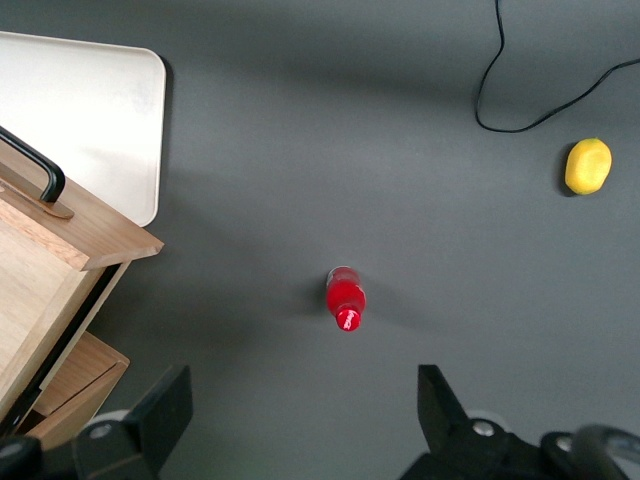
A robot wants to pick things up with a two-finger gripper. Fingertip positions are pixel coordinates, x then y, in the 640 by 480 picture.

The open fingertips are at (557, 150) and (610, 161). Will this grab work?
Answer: Yes

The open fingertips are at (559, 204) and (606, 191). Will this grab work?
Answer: No

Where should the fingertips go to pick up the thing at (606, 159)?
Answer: [[578, 196], [585, 137]]

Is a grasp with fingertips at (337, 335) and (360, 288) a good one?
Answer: Yes

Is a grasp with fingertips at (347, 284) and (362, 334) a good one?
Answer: Yes

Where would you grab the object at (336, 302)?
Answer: [[323, 322], [371, 297]]

